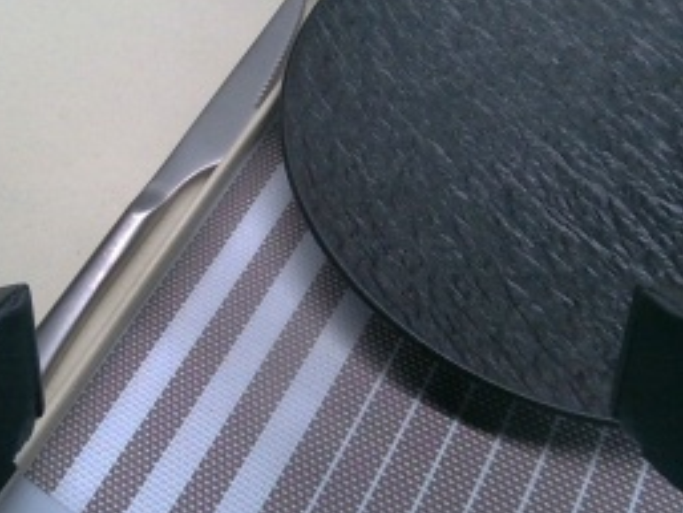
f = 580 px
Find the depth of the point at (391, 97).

The camera is 211 millimetres from the point at (391, 97).

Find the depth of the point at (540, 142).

The camera is 209 millimetres from the point at (540, 142).

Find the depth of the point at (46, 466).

The camera is 167 millimetres from the point at (46, 466).

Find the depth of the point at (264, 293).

The camera is 195 millimetres from the point at (264, 293).

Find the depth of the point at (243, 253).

The camera is 201 millimetres from the point at (243, 253).

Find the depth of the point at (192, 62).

The camera is 235 millimetres from the point at (192, 62).

